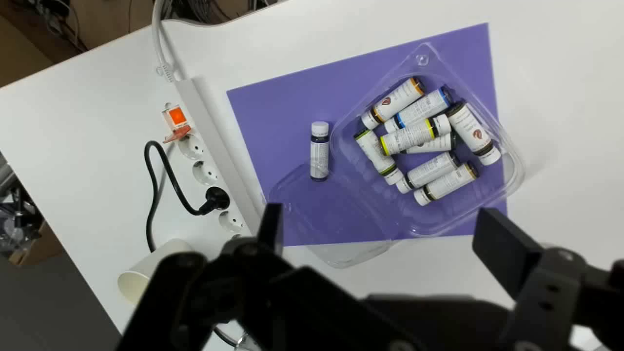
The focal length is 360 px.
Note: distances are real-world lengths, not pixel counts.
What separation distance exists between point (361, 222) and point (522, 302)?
1.455ft

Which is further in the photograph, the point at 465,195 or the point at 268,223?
the point at 465,195

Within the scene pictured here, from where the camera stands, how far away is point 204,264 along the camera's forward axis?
10.9cm

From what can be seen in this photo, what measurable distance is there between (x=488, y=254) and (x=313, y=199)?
15.40 inches

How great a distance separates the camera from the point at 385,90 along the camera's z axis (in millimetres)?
429

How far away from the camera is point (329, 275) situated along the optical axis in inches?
23.41

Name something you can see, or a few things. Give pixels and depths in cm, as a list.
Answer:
- purple sheet [282,117]: 48.2 cm
- tabletop [566,117]: 39.3 cm
- unclosed pack [487,187]: 45.1 cm
- lid [337,212]: 53.1 cm

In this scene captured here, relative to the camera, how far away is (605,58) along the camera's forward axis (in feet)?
1.185

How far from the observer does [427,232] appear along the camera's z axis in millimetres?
505

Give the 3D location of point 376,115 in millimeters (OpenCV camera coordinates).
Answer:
(74, -74, 425)

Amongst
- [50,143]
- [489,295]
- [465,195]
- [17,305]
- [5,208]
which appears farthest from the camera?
[17,305]

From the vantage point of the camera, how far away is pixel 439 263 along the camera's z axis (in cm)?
52.4

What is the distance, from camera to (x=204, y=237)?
0.613 m

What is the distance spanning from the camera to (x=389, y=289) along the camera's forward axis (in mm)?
575

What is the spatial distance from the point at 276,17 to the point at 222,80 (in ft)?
0.374

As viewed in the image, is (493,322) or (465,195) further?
(465,195)

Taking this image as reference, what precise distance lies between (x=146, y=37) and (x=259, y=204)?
0.283m

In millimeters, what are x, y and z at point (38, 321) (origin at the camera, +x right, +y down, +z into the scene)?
(-935, 489, 1213)
